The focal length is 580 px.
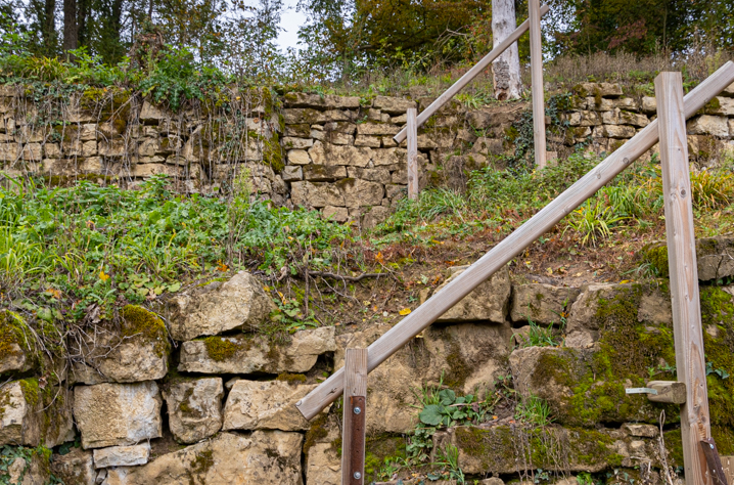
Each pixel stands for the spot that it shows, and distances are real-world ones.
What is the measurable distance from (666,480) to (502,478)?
30.8 inches

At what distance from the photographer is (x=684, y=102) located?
3232mm

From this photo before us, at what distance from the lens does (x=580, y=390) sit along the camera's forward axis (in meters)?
3.10

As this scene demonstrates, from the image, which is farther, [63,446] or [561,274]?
[561,274]

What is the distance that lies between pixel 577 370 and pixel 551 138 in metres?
4.64

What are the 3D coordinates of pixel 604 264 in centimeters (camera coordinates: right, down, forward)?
(158, 16, 402)

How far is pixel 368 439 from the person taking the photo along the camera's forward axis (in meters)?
3.28

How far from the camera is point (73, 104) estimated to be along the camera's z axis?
19.3ft

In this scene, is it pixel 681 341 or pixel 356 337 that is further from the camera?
pixel 356 337

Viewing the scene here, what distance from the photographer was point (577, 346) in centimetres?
334

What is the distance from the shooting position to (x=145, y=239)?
13.3ft

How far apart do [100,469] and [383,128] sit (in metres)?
4.93

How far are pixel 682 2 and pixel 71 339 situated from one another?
15.2 m

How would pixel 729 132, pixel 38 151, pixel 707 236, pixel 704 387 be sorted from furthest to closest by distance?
pixel 729 132 > pixel 38 151 > pixel 707 236 > pixel 704 387

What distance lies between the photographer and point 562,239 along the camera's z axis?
4.49 meters

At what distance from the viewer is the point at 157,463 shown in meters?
3.18

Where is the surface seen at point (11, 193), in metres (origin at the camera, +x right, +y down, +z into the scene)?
(-2.85, -0.38, 4.54)

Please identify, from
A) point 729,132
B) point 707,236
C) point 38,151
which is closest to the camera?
point 707,236

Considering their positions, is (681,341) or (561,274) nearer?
(681,341)

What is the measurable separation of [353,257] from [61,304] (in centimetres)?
201

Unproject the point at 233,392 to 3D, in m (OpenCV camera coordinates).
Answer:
(-0.79, 0.89, 3.34)

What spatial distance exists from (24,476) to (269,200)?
3367 mm

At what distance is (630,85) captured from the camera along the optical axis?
7.63 meters
